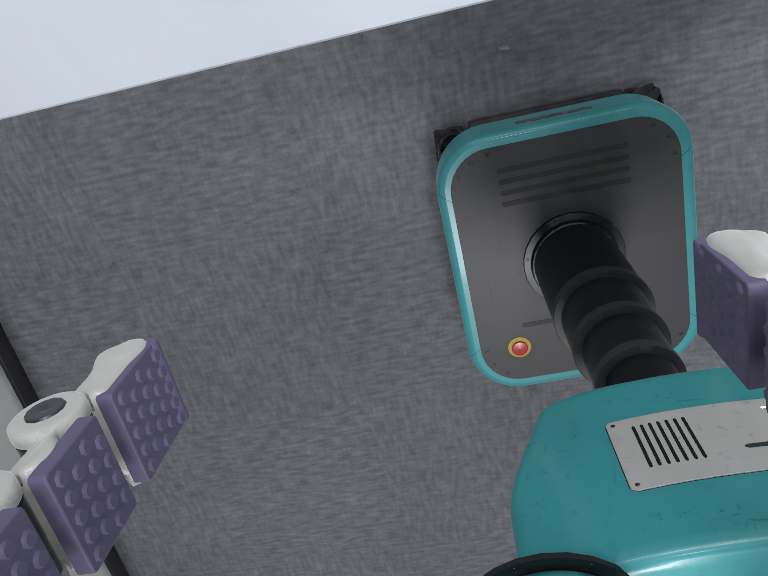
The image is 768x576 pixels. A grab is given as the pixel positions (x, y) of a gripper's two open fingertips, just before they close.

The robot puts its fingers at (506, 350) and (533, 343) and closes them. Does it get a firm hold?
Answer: Yes

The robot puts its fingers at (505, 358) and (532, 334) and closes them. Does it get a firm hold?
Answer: Yes

